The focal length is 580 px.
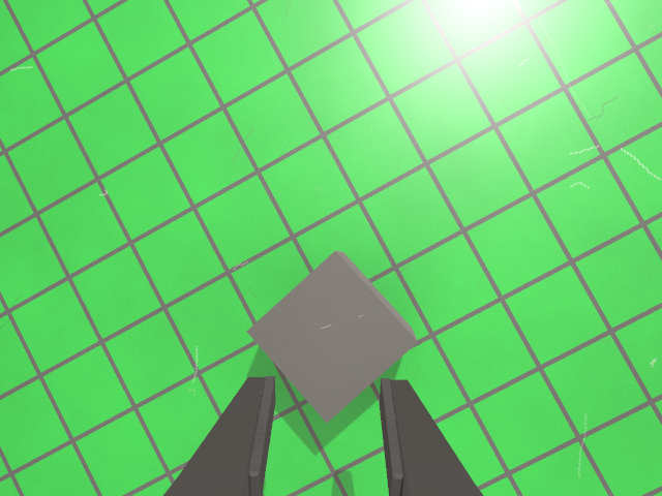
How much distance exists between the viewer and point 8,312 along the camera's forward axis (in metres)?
0.21

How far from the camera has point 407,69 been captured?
19.7 centimetres

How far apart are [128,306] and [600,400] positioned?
162 mm

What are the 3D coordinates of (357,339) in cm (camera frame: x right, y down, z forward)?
(0.7, 2.6, 16.3)

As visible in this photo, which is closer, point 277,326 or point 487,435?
point 277,326

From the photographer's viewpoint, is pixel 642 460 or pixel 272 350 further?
pixel 642 460

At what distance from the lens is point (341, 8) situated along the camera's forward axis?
0.20 metres

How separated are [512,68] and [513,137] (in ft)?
0.08

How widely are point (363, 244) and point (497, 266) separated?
0.147ft

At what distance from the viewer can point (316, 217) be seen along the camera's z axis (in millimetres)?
199

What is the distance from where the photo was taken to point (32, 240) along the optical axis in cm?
20.8

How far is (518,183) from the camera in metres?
0.19

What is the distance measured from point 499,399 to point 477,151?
83mm

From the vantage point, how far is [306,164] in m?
0.20

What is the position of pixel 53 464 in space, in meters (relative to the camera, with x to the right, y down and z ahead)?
(-0.098, 0.076, 0.205)

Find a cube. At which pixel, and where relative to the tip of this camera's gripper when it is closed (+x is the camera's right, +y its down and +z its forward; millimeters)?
(333, 335), offset (1, -5, 42)

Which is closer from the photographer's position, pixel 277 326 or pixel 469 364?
pixel 277 326

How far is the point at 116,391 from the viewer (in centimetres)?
20.4
